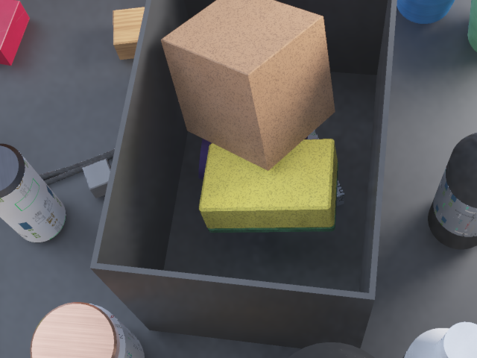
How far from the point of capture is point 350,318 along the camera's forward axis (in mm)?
601

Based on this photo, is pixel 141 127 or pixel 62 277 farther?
pixel 62 277

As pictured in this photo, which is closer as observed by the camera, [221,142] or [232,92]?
[232,92]

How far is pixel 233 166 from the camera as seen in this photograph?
66.9 cm

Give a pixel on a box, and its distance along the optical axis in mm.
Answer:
(252, 77), 589 mm

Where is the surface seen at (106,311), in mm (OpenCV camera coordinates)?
(-114, 114, 684)

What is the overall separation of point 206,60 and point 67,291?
30.5 centimetres

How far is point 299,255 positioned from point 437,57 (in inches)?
10.48

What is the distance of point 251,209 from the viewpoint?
642 millimetres

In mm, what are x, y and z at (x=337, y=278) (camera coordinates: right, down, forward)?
(96, 96, 766)

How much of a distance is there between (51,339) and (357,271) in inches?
11.58

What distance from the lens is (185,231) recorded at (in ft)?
2.618

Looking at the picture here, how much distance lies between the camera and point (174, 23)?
73.5cm

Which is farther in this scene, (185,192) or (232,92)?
(185,192)

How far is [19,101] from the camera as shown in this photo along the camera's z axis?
876 millimetres

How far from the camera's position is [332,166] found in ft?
2.135

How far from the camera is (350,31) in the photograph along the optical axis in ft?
2.542

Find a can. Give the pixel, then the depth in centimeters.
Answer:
(27, 199), 72.0 centimeters

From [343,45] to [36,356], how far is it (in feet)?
1.367
